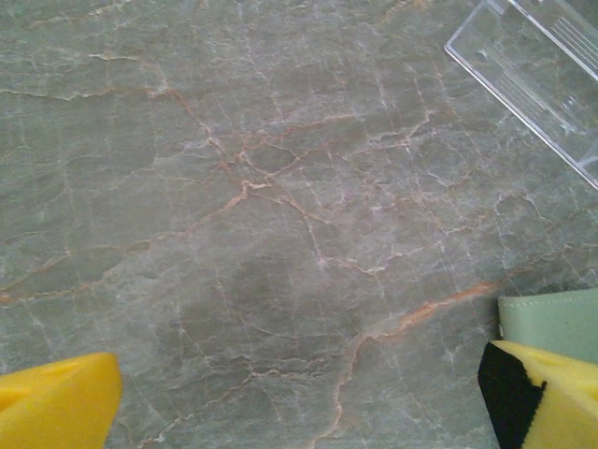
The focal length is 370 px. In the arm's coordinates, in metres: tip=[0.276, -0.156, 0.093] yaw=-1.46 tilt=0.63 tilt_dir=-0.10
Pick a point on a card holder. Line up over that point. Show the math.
Card holder: at (551, 321)
Going straight down, the gripper lands at: (275, 326)
Gap right in the picture ≈ 0.141 m
Gap up in the picture ≈ -0.001 m
Picture right, in the arm's axes = (cos(yaw), sin(yaw)) = (cos(-1.46), sin(-1.46)) = (0.111, -0.994)
Picture up, in the arm's axes = (-sin(yaw), cos(yaw)) = (0.994, 0.111)
Move = gap right × picture right + gap up × picture up = 0.141 × (0.111, -0.994) + (-0.001) × (0.994, 0.111) = (0.015, -0.140) m
Target = tip + move = (0.276, -0.156) + (0.015, -0.140) = (0.291, -0.296) m
Length of the move = √(0.015² + (-0.140)²) = 0.141 m
Already lined up (within 0.02 m)? 0.141 ≥ 0.02, so no
